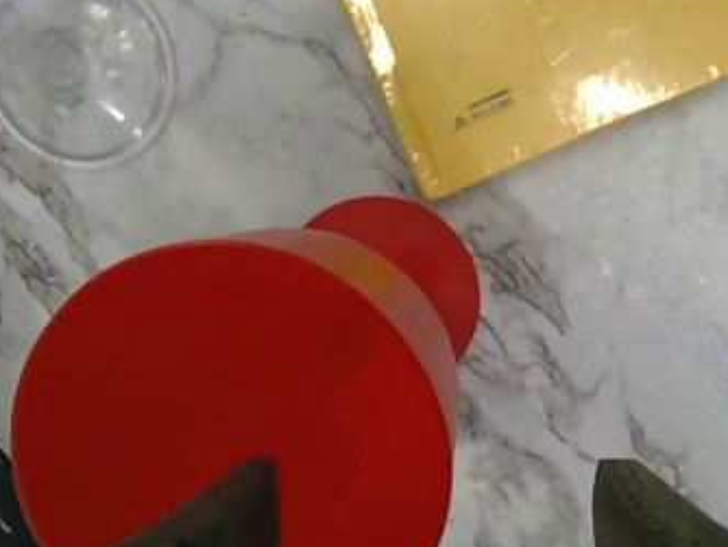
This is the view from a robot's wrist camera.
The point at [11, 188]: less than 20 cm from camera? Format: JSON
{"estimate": false}
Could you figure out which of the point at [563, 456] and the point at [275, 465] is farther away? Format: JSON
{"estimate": "point at [563, 456]"}
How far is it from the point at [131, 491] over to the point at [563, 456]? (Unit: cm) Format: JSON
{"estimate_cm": 19.7}
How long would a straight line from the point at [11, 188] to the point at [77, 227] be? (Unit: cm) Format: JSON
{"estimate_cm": 2.7}
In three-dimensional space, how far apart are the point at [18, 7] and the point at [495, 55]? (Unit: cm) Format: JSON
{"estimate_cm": 16.6}
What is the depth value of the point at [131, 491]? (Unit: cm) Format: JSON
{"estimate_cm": 16.3}
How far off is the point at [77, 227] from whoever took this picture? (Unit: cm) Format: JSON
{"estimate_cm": 33.2}
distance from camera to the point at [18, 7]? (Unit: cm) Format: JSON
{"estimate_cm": 32.2}
